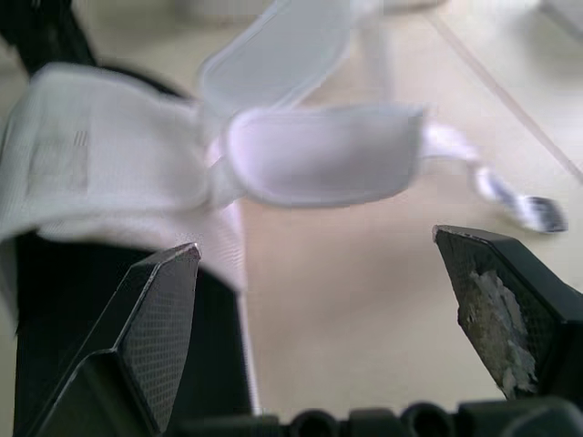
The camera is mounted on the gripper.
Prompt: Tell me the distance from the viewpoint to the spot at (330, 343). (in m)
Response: 0.152m from the camera.

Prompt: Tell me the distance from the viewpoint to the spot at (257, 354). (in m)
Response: 0.149m from the camera.

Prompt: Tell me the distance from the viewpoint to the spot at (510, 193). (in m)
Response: 0.198m from the camera.

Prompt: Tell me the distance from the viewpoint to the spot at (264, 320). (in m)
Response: 0.155m from the camera.

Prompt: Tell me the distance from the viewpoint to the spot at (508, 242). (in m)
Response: 0.077m from the camera.

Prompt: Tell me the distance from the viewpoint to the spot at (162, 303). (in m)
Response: 0.075m from the camera.

